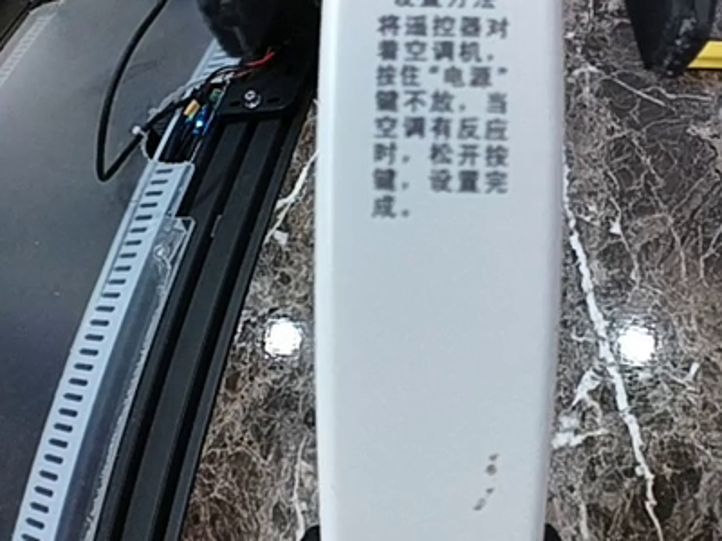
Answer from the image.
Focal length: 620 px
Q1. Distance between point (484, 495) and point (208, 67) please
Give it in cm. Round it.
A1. Roughly 52 centimetres in a straight line.

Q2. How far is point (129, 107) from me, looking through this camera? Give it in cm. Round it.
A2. It's roughly 53 centimetres from the lens.

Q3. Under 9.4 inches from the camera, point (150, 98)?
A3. no

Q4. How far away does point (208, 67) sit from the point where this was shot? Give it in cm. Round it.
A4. I'd say 52 centimetres.

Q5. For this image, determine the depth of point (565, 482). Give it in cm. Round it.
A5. It's 27 centimetres away.

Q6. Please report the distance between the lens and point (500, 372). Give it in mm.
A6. Approximately 68 millimetres.

